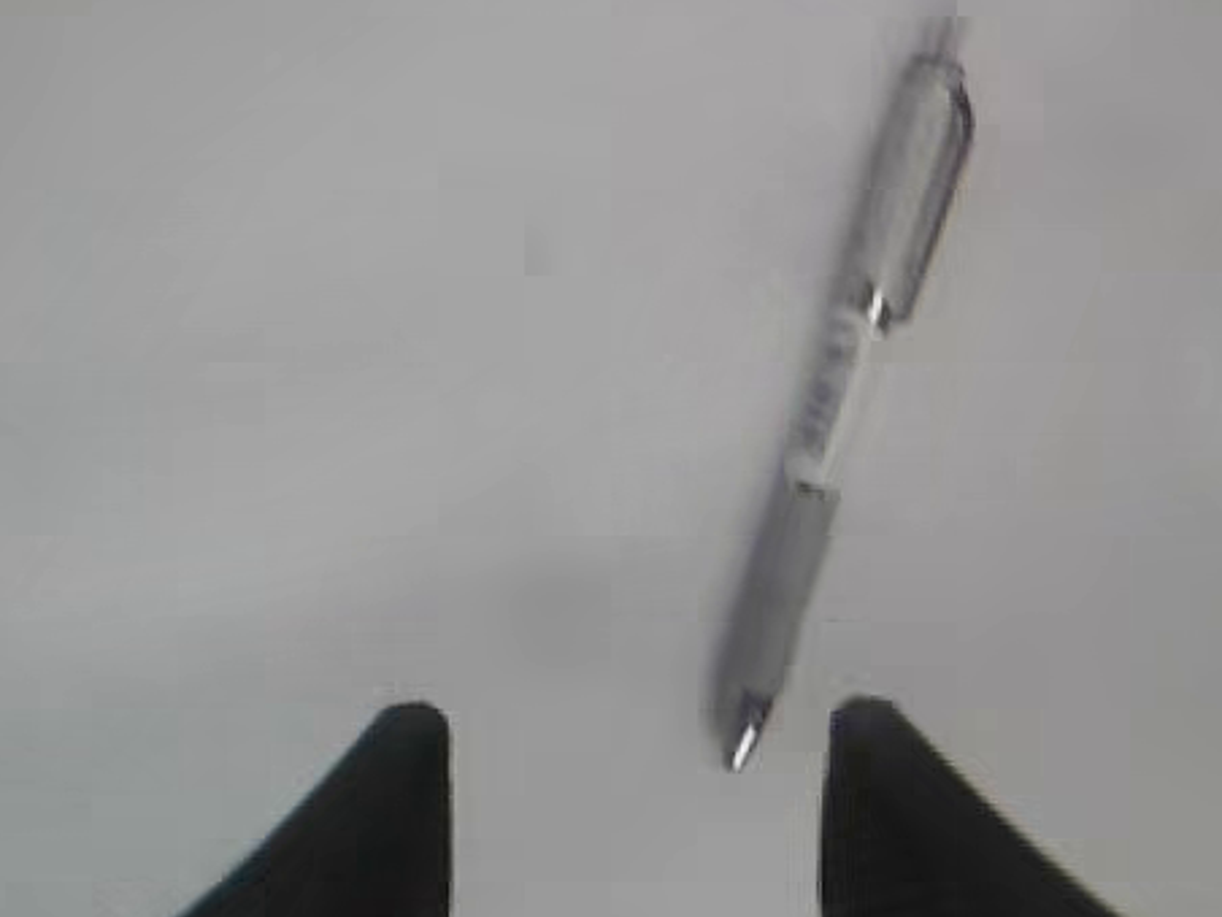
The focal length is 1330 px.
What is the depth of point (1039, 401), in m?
0.25
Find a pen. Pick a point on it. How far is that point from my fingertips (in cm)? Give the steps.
Where the fingertips would meet: pixel (637, 800), depth ≈ 12.0 cm
Pen: pixel (842, 385), depth ≈ 24.1 cm
Forward = object depth − fingertip depth = 24.1 − 12.0 = 12.1 cm
Right of the fingertips ≈ 3.9 cm
Down from the fingertips ≈ -4.3 cm
Total distance = √(forward² + right² + down²) = √(12.1² + 3.9² + (-4.3)²) = 13.4 cm
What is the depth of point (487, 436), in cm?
24.4
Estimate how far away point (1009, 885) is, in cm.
8.6
